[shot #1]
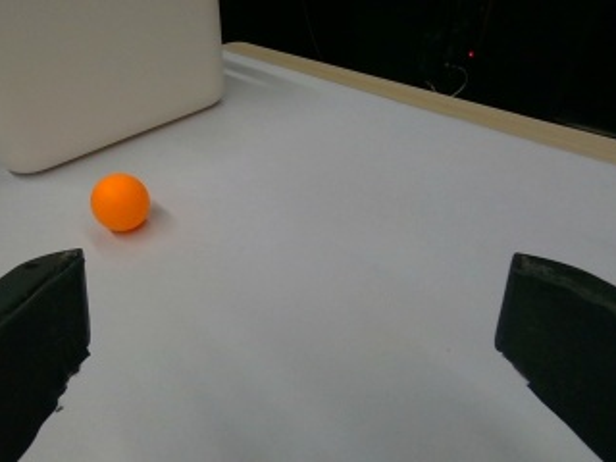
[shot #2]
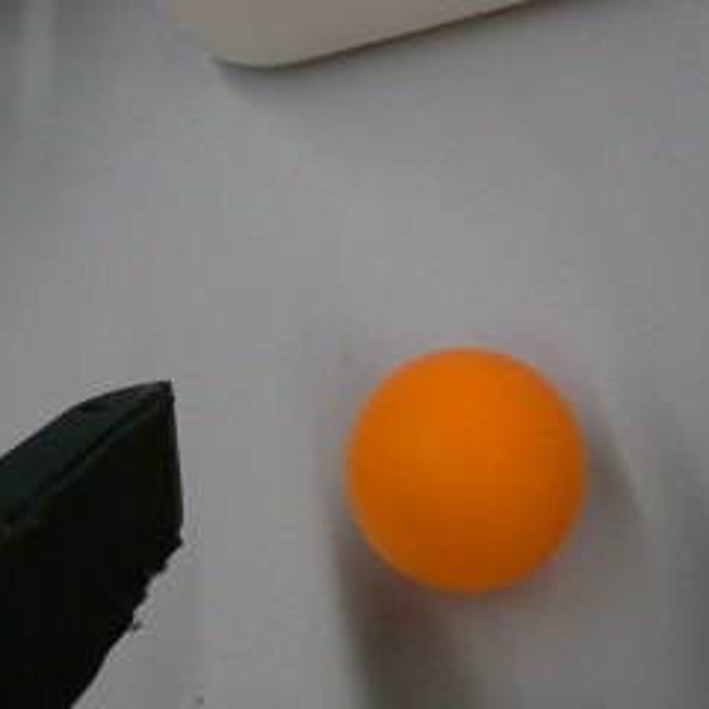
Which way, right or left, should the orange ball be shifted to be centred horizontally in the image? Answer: Left.
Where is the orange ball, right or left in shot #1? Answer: Left.
